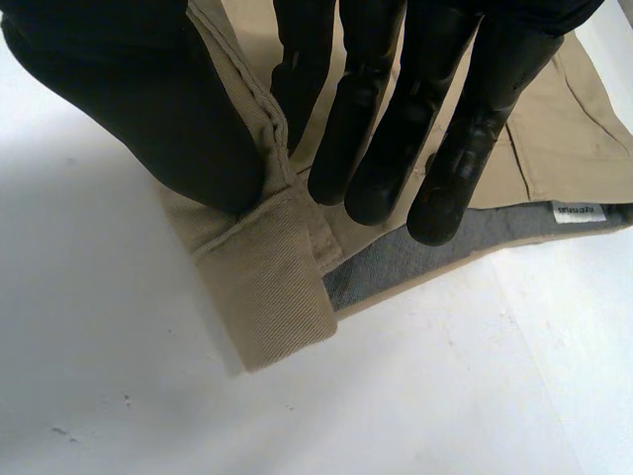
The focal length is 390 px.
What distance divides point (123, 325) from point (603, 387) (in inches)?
10.68

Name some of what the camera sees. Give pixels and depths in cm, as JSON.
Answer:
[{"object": "white label", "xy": [576, 210], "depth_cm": 26.1}]

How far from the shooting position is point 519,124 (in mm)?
251

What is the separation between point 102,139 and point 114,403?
9.0cm

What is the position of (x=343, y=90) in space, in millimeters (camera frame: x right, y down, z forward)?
(11, -50, 135)

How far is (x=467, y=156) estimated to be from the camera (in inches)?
4.33

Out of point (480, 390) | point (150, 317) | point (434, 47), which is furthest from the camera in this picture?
point (480, 390)

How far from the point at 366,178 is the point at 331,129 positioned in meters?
0.027

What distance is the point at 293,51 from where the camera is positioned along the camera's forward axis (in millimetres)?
137

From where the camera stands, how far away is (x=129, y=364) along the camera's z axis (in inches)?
4.95

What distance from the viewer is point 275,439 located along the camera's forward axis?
0.455ft

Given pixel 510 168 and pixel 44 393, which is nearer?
pixel 44 393

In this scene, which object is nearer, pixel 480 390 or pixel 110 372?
pixel 110 372

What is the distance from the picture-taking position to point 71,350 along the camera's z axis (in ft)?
0.395

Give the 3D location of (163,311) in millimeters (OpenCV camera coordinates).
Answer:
(-51, 26, 133)

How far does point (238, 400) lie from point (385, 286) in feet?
0.256

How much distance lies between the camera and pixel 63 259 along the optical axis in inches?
4.90

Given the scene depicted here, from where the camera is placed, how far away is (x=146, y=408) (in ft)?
0.411
